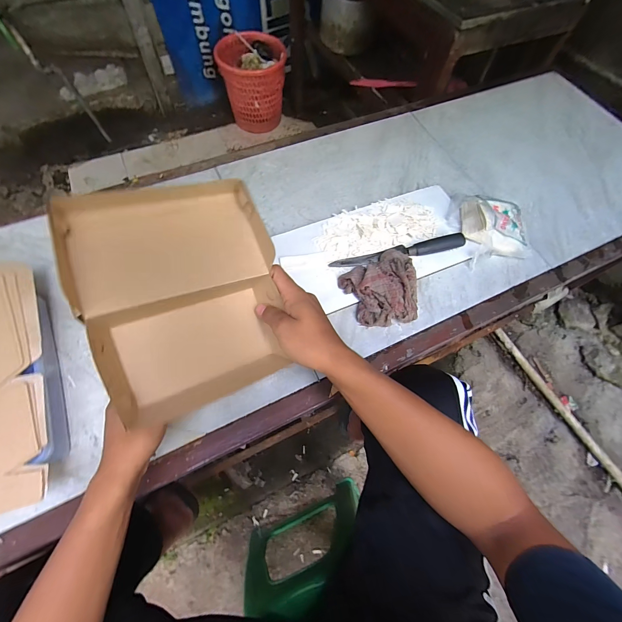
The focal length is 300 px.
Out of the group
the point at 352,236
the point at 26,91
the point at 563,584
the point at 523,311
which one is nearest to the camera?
the point at 563,584

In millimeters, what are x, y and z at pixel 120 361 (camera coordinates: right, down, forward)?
(-200, 53, 316)

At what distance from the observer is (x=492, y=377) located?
43.31 inches

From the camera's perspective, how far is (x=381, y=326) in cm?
49.8

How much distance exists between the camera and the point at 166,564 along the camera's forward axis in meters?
0.855

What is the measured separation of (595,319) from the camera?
1.174 metres

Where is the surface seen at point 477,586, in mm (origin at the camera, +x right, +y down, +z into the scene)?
(201, 333, 364)

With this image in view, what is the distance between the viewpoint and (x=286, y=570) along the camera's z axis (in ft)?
2.835

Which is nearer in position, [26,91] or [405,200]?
[405,200]

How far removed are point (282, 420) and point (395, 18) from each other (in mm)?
1482

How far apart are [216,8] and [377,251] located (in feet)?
5.042

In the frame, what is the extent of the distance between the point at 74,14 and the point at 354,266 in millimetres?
1582

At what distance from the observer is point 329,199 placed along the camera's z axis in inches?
24.37

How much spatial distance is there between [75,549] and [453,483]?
36.5 centimetres

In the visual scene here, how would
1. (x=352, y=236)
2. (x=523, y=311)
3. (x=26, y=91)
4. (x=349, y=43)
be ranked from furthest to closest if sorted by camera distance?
1. (x=26, y=91)
2. (x=349, y=43)
3. (x=523, y=311)
4. (x=352, y=236)

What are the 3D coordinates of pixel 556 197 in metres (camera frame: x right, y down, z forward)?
(0.516, -0.240, 0.635)

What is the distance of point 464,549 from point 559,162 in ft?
2.576

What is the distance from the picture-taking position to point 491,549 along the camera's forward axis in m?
0.313

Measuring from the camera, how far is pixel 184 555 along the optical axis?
0.864m

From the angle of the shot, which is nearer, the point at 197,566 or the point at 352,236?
the point at 352,236

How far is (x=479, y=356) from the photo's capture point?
1.120 meters

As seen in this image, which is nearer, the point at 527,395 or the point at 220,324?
the point at 220,324

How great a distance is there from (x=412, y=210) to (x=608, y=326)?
1.142m
